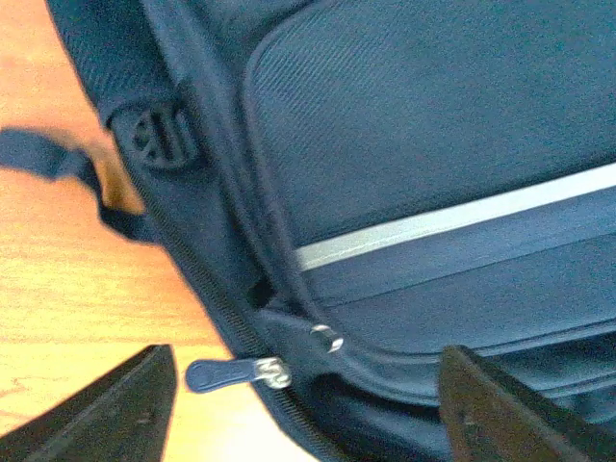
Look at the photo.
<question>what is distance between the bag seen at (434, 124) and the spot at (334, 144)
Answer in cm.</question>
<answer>Approximately 4.8 centimeters.</answer>
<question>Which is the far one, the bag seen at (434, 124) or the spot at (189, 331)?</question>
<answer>The spot at (189, 331).</answer>
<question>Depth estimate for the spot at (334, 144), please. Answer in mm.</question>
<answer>Approximately 172 millimeters.</answer>
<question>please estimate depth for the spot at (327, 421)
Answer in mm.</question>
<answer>Approximately 179 millimeters.</answer>
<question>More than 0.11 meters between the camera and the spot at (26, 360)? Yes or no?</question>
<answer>Yes.</answer>
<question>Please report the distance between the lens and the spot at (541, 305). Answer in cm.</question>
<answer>Approximately 16.5 centimeters.</answer>
